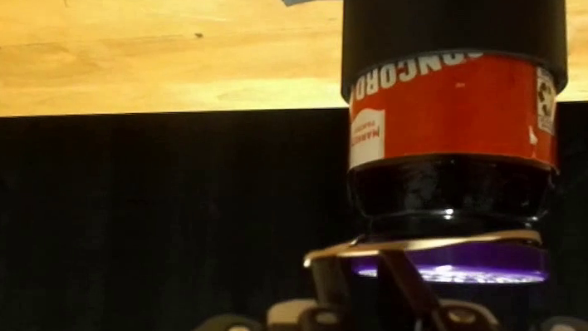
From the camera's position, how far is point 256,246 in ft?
2.395

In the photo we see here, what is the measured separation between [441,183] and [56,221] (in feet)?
2.293

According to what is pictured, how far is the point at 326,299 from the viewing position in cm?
13.6

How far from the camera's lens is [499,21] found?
8.09 inches

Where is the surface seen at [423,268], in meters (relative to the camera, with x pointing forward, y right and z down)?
(0.198, 0.041, 0.033)

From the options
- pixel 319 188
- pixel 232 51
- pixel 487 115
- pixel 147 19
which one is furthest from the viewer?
pixel 319 188

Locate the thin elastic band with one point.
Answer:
(436, 244)

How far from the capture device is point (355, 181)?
0.716 feet

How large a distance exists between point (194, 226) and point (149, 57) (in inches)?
15.12

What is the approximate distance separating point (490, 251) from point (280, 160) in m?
0.547

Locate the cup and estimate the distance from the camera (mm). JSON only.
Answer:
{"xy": [453, 112], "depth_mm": 201}

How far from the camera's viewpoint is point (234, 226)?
0.739 metres

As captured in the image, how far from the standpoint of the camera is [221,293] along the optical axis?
0.729 metres

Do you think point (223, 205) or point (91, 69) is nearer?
point (91, 69)

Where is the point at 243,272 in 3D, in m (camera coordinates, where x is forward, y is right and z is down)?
(0.728, -0.061, 0.129)

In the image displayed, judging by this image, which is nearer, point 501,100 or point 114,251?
point 501,100

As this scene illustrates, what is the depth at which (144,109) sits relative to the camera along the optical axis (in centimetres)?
50.9

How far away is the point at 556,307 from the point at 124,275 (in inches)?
19.95

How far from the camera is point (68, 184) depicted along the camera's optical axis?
0.798m
